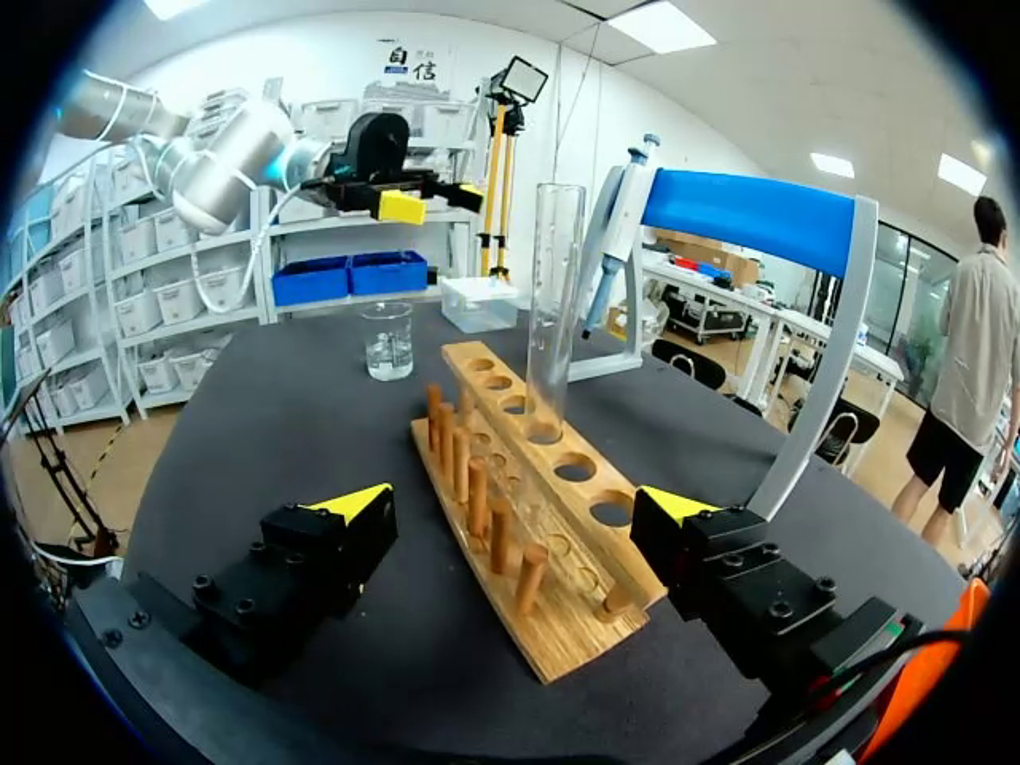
### In this picture, how far from the camera is the tube at pixel (561, 203) in cm? Reply in plain English.
It's roughly 11.8 cm from the lens.

### will need to grip the tube at pixel (561, 203), how wide is it
Report lengths in cm. Reply in plain English.
I'd put it at 2.0 cm.

